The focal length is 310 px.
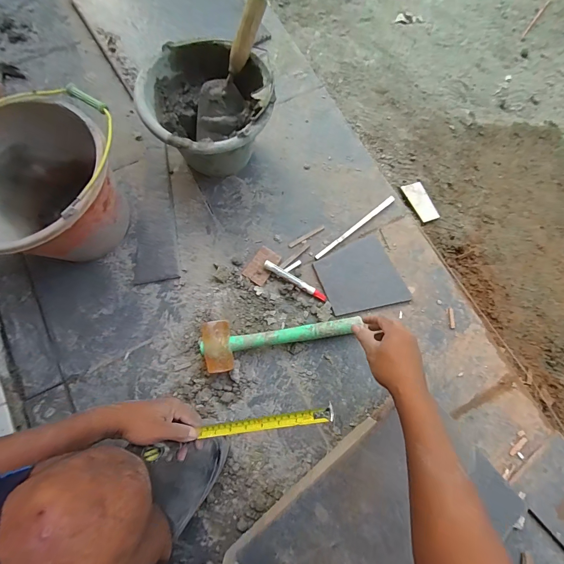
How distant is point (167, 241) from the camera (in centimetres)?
67.2

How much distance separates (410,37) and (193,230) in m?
0.963

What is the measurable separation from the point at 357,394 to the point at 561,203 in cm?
77.5

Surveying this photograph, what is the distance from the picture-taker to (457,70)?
979 mm

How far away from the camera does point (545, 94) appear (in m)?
1.020

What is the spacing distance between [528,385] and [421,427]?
0.444 m

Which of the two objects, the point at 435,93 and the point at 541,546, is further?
the point at 435,93

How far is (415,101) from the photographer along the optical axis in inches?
34.65

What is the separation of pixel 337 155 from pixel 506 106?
0.653 meters

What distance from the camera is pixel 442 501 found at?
310 mm

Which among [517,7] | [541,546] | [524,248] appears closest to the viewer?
[541,546]

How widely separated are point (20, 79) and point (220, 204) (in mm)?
606

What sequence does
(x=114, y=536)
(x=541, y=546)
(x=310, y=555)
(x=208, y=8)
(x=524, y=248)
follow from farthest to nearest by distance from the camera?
(x=208, y=8) → (x=524, y=248) → (x=541, y=546) → (x=310, y=555) → (x=114, y=536)

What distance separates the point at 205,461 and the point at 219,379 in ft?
0.456

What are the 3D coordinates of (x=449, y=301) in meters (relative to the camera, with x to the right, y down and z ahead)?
(0.354, 0.041, 0.656)

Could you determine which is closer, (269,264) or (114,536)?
(114,536)

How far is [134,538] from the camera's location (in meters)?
0.198

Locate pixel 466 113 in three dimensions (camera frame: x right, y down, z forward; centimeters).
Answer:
(54.5, -49.6, 91.6)

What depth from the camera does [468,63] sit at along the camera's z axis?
3.291ft

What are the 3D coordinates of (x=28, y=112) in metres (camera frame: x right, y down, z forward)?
(-0.472, -0.315, 0.577)

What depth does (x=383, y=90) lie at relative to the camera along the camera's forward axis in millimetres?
863

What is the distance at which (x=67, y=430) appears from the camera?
1.192ft

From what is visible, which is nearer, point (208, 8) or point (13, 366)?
point (13, 366)
